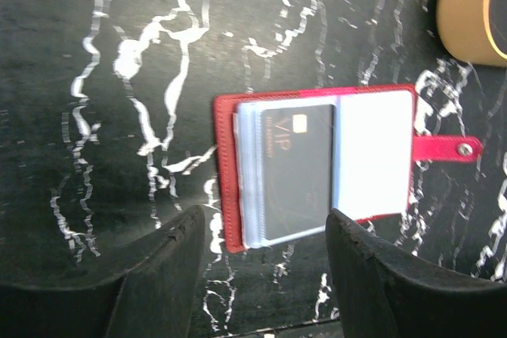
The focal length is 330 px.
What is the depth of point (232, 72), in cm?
19.5
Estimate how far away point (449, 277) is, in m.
0.07
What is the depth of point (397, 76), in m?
0.24
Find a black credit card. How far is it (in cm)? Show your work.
Pixel: (295, 126)
Opposite edges: (297, 107), (301, 231)
Size in pixels = sqrt((301 - 297)**2 + (231 - 107)**2) = 124 px
Actual size ~ 8.3 cm
Distance = focal length * actual size / size in pixels = 330 * 8.3 / 124 = 22.1 cm
